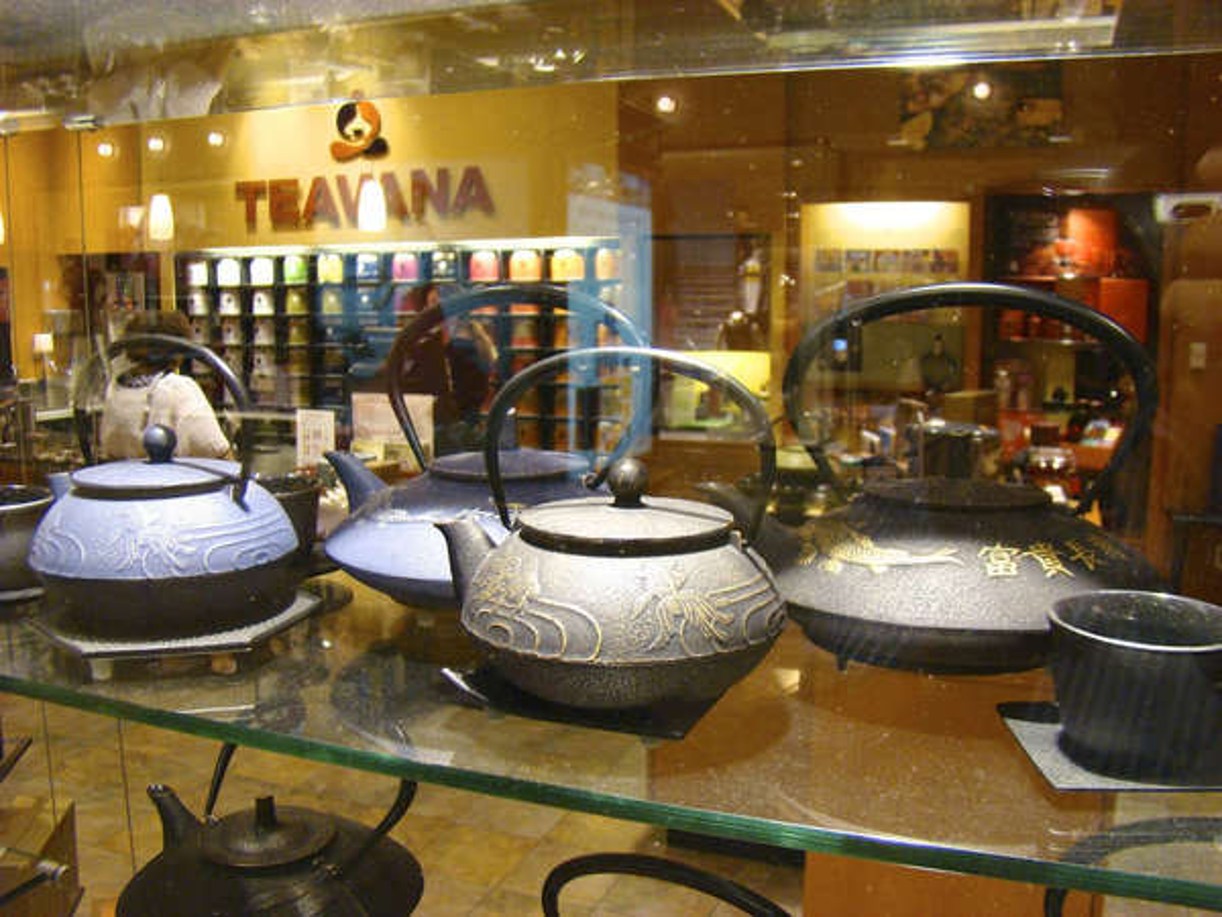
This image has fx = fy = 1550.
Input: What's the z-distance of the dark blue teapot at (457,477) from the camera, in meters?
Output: 0.93 meters
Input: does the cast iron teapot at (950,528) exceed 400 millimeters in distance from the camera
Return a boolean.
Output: True
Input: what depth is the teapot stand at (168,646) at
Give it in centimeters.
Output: 86 centimeters
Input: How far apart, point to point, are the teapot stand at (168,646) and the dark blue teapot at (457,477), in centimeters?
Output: 19 centimeters
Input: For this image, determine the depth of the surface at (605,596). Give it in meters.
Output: 0.73 meters
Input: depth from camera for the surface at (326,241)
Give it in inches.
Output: 47 inches
